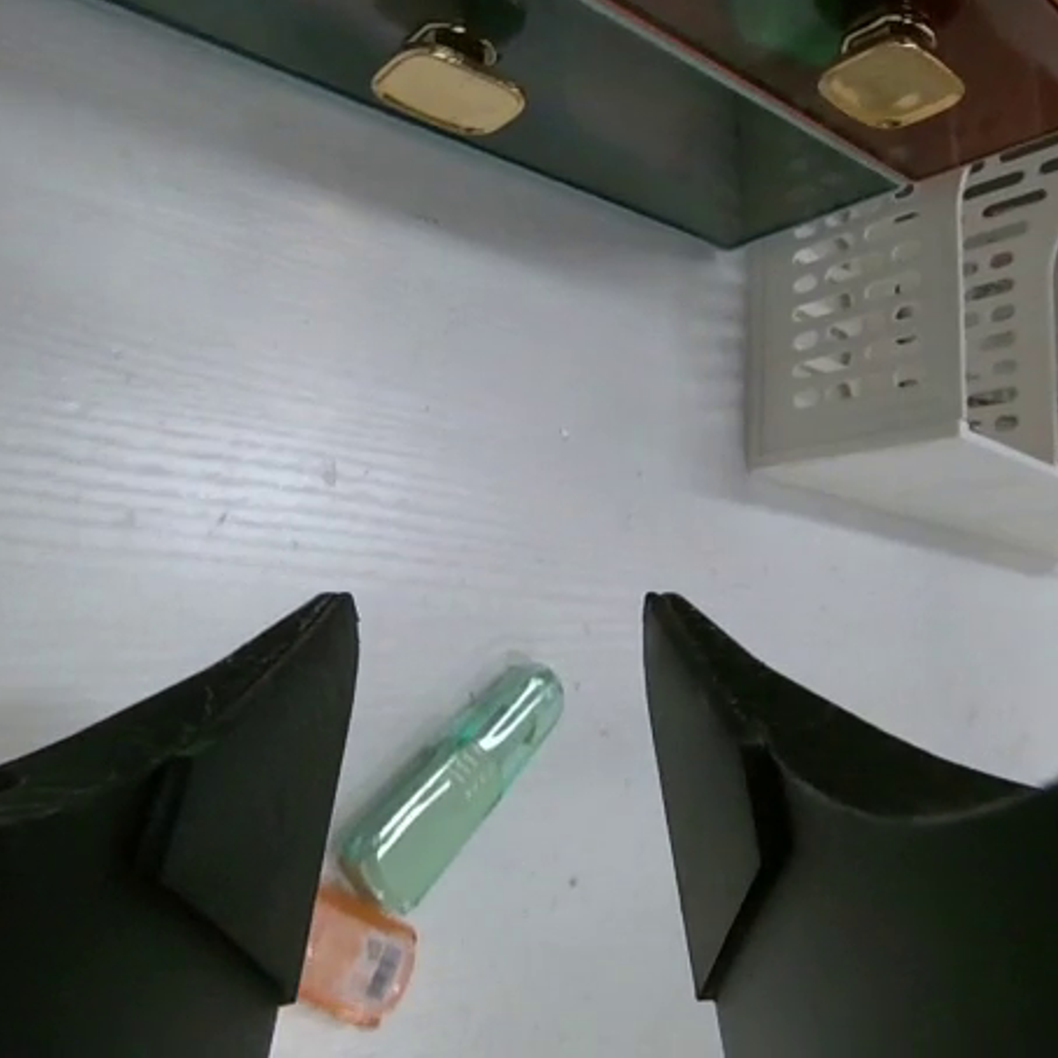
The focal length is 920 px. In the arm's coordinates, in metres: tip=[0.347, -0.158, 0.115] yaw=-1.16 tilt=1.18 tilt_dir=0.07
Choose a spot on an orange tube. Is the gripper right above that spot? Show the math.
Orange tube: at (348, 958)
Going straight down, the gripper lands at: (240, 633)
Error right in the image ~ 0.027 m
Error up in the image ~ -0.081 m
Image right, in the arm's axes = (cos(yaw), sin(yaw)) = (cos(-1.16), sin(-1.16)) = (0.399, -0.917)
Image up, in the arm's axes = (-sin(yaw), cos(yaw)) = (0.917, 0.399)
Move = error right * image right + error up * image up = 0.027 * (0.399, -0.917) + (-0.081) * (0.917, 0.399) = (-0.064, -0.057) m
Target = tip + move = (0.347, -0.158) + (-0.064, -0.057) = (0.283, -0.215) m
Distance to move = sqrt((-0.064)**2 + (-0.057)**2) = 0.086 m
Lined up (within 0.02 m)? 0.086 >= 0.02, so no
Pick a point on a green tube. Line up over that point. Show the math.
Green tube: at (453, 786)
Going straight down, the gripper lands at: (240, 633)
Error right in the image ~ 0.061 m
Error up in the image ~ -0.042 m
Image right, in the arm's axes = (cos(yaw), sin(yaw)) = (cos(-1.16), sin(-1.16)) = (0.399, -0.917)
Image up, in the arm's axes = (-sin(yaw), cos(yaw)) = (0.917, 0.399)
Move = error right * image right + error up * image up = 0.061 * (0.399, -0.917) + (-0.042) * (0.917, 0.399) = (-0.014, -0.073) m
Target = tip + move = (0.347, -0.158) + (-0.014, -0.073) = (0.333, -0.231) m
Distance to move = sqrt((-0.014)**2 + (-0.073)**2) = 0.074 m
Lined up before the move (within 0.02 m)? 0.074 >= 0.02, so no
